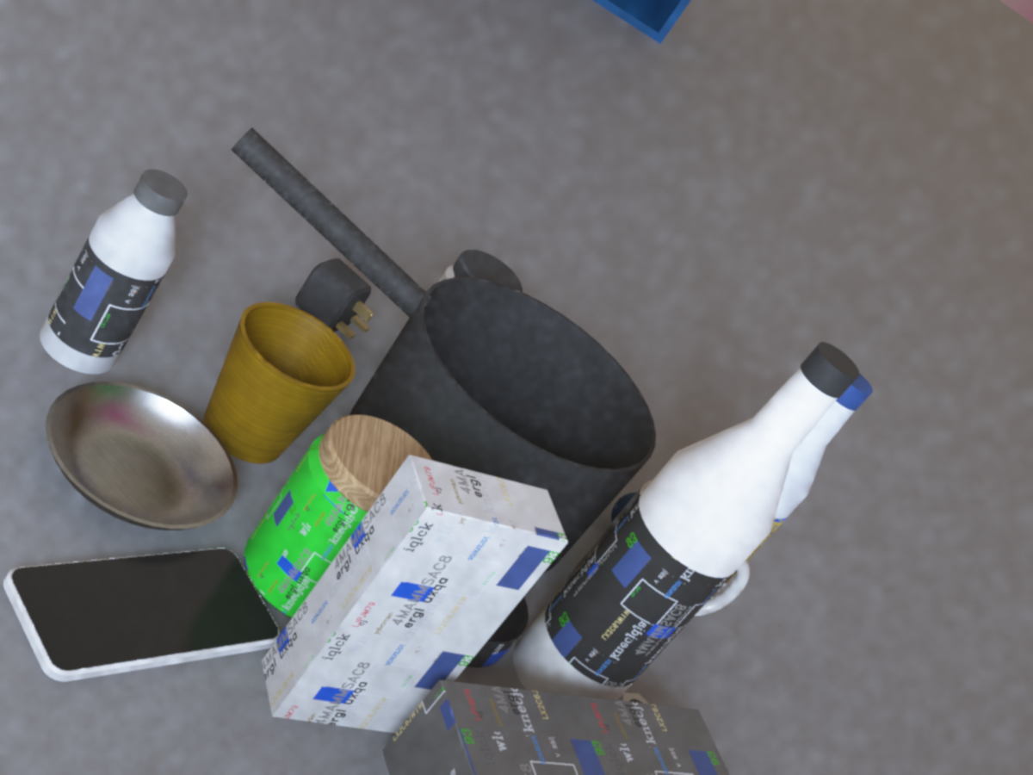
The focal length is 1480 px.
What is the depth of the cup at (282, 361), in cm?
100.3
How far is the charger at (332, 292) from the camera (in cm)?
114.5
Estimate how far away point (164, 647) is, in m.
0.817
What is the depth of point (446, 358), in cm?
116.0
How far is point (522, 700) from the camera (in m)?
0.855
